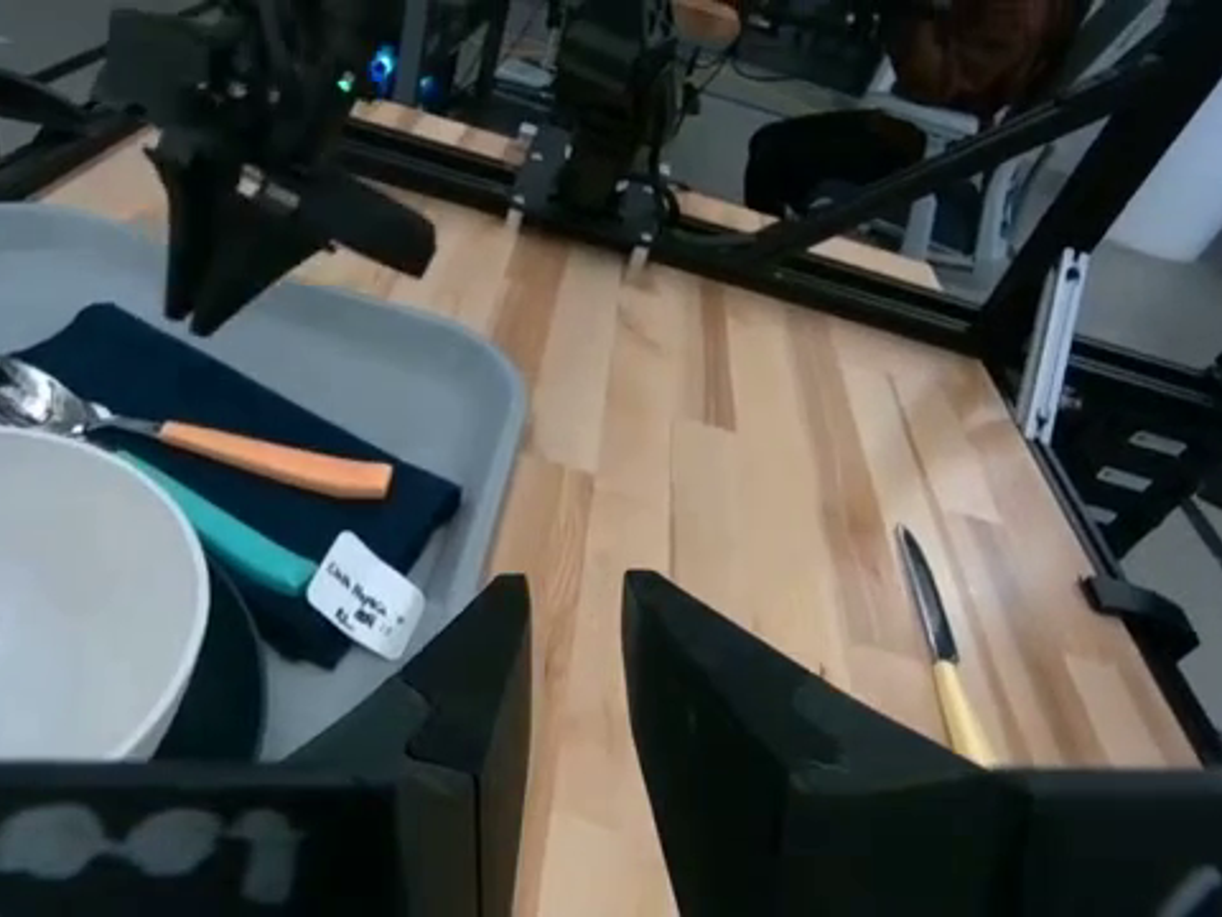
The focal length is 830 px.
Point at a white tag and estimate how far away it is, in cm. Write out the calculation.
Pixel: (357, 599)
Edges: (322, 563), (411, 635)
Span in pixels = sqrt((411 - 322)^2 + (635 - 563)^2) = 114 px
Actual span: about 4.9 cm
Distance from the camera = focal length * actual span / span in pixels = 830 * 4.9 / 114 = 35.7 cm
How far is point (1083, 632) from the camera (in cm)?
45.9
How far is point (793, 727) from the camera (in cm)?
6.5
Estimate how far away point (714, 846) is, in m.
0.073
